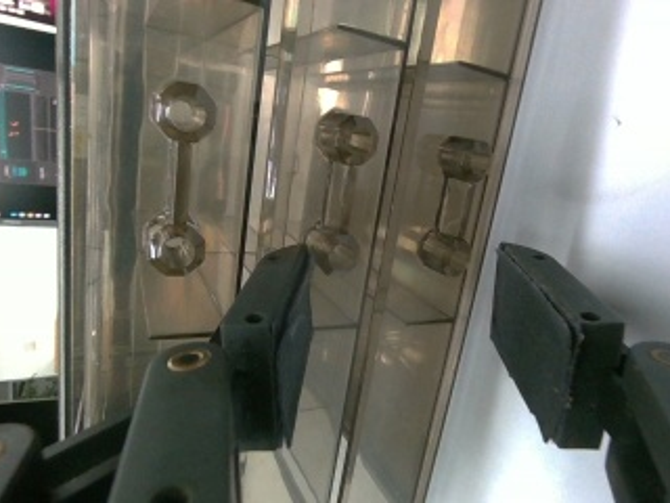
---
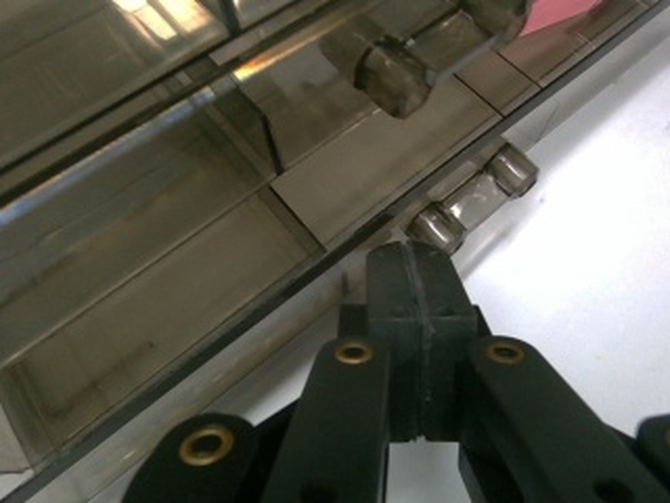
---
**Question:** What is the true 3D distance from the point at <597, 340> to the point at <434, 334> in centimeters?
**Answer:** 7.4 centimeters

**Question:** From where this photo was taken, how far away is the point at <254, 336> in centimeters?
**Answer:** 11.8 centimeters

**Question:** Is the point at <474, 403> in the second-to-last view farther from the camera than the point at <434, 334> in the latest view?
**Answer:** yes

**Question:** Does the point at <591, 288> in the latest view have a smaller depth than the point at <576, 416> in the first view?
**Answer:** no

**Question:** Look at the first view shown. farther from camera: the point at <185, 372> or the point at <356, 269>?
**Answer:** the point at <356, 269>

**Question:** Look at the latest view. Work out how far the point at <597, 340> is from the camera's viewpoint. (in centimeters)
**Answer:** 11.4 centimeters

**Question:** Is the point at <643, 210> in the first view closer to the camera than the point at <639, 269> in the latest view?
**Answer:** yes

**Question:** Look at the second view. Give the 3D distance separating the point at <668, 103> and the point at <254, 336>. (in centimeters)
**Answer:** 14.7 centimeters

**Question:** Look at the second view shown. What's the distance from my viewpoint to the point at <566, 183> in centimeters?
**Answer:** 13.0 centimeters

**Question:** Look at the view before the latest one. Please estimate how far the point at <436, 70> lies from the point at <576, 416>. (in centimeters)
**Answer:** 8.4 centimeters

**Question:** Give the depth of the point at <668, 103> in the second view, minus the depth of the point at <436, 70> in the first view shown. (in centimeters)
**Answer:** 2.7 centimeters

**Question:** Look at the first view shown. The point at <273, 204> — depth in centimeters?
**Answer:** 10.3 centimeters

